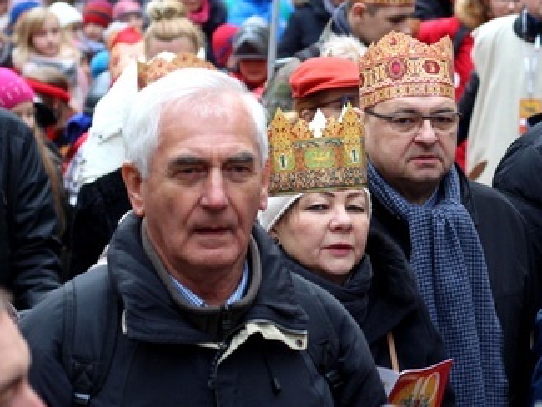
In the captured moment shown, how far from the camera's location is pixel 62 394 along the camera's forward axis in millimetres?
3661

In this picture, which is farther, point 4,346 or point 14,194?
point 14,194

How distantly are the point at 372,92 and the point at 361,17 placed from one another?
8.82ft

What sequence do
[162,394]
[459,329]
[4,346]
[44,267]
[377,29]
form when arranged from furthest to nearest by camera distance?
[377,29]
[44,267]
[459,329]
[162,394]
[4,346]

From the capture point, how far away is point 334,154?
16.4 ft

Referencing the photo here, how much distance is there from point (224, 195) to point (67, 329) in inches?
16.2

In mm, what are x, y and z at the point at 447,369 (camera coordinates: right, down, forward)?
(450, 423, 4695)

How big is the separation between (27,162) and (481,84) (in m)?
3.02

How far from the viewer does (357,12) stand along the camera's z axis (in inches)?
330

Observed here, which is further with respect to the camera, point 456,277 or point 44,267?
point 44,267

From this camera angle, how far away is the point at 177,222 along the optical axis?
12.5 feet

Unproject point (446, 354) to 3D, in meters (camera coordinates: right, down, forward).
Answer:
(0.47, 0.40, 4.94)

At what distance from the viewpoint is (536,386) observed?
4.74m

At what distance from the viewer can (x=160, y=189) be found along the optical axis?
3.85 metres

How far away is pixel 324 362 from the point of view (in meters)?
3.85

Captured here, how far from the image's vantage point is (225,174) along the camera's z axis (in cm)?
385

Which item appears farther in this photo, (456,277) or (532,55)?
(532,55)

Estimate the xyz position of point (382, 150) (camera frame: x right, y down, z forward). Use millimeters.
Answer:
(333, -156, 5492)

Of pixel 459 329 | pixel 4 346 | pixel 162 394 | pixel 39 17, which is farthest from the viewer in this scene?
pixel 39 17

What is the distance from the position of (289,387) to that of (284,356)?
70 millimetres

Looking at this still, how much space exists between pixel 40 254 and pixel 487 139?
2.95 meters

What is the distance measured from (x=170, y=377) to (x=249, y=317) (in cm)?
20

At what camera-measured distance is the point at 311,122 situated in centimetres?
521
